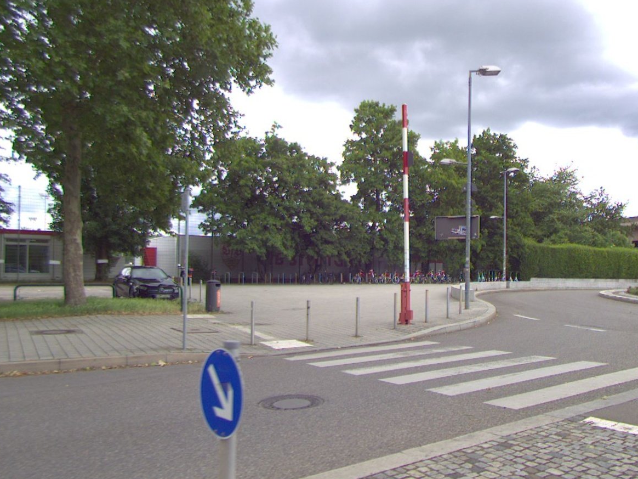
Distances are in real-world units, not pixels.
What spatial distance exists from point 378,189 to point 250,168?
11969 mm

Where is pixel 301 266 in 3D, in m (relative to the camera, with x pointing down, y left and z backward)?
(2.31, 1.41, -46.92)

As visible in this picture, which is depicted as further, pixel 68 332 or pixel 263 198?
pixel 263 198

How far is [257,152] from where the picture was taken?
1637 inches

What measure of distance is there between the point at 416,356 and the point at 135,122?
31.7 feet

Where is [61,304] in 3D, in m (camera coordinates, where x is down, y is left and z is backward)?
(1.84, 7.53, -16.48)

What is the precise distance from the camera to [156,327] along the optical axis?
39.7ft

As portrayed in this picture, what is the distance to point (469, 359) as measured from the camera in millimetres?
8701

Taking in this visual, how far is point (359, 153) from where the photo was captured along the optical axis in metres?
47.0

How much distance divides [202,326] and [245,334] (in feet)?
4.73

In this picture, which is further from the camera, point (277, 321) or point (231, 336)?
point (277, 321)

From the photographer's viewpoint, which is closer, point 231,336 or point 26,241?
point 231,336

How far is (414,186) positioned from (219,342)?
124ft

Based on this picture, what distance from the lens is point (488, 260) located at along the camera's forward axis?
59.2 metres

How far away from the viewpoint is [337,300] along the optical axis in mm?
21070

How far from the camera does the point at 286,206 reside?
4045 centimetres

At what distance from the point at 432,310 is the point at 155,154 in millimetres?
9341

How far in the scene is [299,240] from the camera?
4101cm

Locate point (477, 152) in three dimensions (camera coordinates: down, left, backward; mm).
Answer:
(-7933, -15100, -50751)

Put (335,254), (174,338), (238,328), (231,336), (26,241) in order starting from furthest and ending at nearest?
(335,254), (26,241), (238,328), (231,336), (174,338)

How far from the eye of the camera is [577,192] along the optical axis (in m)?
66.5

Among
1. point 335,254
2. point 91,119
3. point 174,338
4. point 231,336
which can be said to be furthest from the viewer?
point 335,254

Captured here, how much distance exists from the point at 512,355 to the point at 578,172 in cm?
6787
